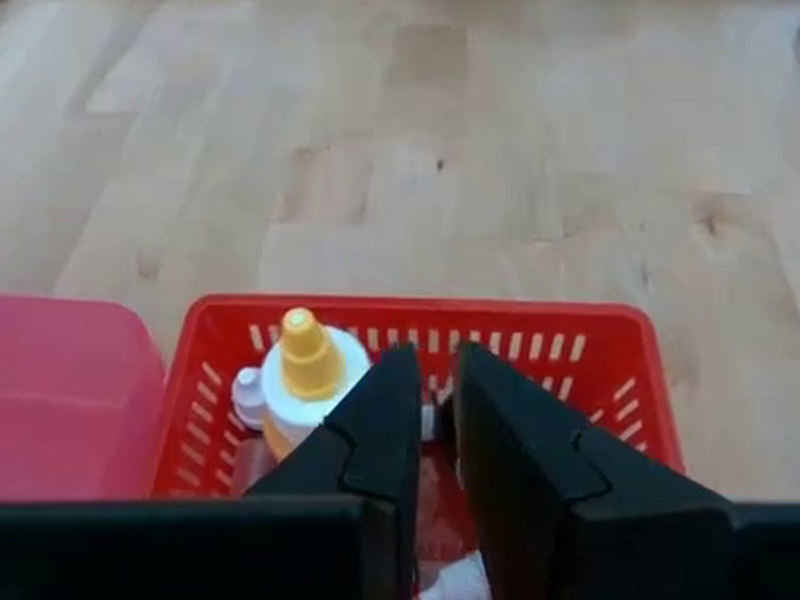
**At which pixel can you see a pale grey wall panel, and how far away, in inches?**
pale grey wall panel not visible

